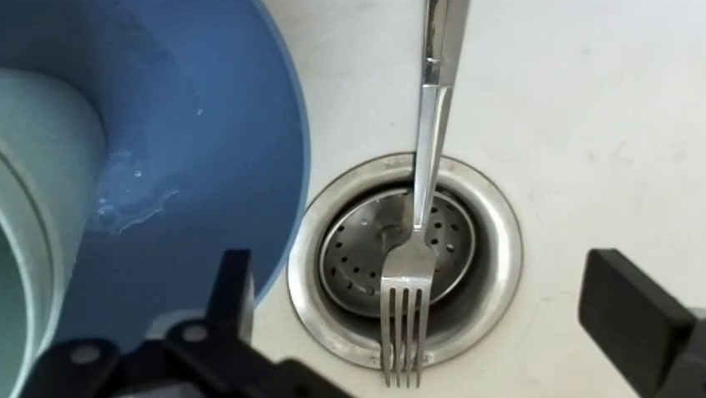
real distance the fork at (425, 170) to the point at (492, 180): 3 centimetres.
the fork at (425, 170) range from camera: 29 centimetres.
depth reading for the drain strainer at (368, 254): 31 centimetres.
